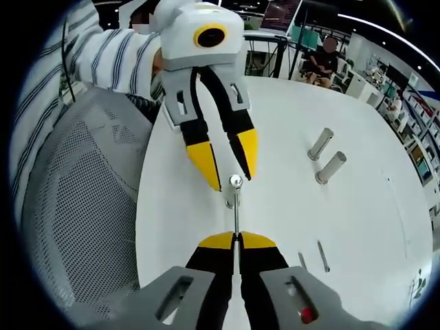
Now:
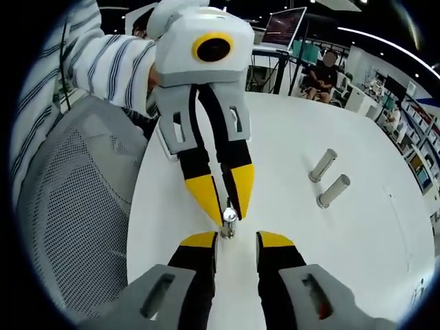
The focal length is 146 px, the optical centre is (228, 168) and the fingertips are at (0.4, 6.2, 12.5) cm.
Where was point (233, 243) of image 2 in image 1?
[240, 211]
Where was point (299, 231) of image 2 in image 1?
[299, 204]
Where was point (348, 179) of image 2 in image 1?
[344, 156]
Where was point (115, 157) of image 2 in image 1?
[119, 146]
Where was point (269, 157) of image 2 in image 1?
[270, 136]
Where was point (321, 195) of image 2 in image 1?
[319, 172]
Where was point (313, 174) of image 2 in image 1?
[311, 153]
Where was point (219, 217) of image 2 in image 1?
[217, 182]
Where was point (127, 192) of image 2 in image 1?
[133, 179]
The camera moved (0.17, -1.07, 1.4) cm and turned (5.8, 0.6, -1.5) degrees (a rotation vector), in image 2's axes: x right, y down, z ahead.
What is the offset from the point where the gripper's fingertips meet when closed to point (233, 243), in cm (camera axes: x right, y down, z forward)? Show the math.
In image 1: (240, 211)
Lens distortion: too large to triangulate
Depth by eye ≈ 16.0 cm
Right of the camera ≈ 0.5 cm
Down from the camera ≈ 9.0 cm
From the fingertips = (right, down, depth) − fingertips = (0.5, 9.0, 16.0) − (0.4, 6.2, 12.5) = (0.1, 2.8, 3.5) cm
Between the fingers? no
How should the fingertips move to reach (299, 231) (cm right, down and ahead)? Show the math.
In image 1: (299, 204)
Lens distortion: too large to triangulate
Depth by eye ≈ 17.0 cm
Right of the camera ≈ 9.6 cm
Down from the camera ≈ 8.6 cm
From the fingertips = (right, down, depth) − fingertips = (9.6, 8.6, 17.0) − (0.4, 6.2, 12.5) = (9.2, 2.4, 4.5) cm
Between the fingers? no
